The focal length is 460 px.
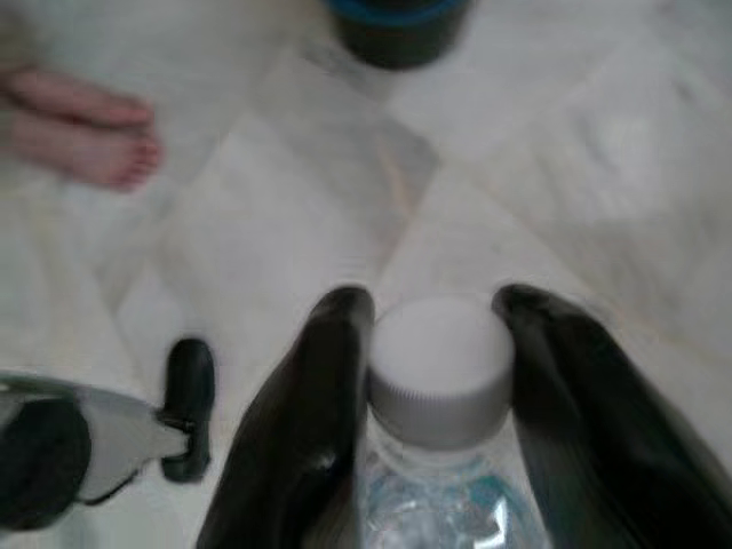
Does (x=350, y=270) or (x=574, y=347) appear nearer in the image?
(x=574, y=347)

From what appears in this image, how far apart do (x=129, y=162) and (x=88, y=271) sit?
7.25 inches

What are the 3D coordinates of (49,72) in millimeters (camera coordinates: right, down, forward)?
(-500, -308, 748)

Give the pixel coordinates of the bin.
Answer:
(395, 24)

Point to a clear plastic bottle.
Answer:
(443, 372)

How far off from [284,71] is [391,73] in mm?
183

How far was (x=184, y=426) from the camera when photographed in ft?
1.803

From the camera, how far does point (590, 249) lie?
0.678 meters

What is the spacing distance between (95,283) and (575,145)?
774 mm

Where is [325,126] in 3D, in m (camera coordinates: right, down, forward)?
(-0.062, -0.226, 0.758)

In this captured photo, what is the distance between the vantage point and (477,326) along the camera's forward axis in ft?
0.289

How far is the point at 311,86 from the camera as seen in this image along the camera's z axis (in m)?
0.782

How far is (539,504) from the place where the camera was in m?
0.079

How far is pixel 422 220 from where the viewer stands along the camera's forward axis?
0.694m

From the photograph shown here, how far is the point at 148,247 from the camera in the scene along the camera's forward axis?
72.3 centimetres

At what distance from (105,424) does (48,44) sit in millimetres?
781

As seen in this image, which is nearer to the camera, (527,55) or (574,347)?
(574,347)

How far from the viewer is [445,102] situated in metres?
0.748

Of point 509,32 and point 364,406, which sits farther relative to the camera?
point 509,32
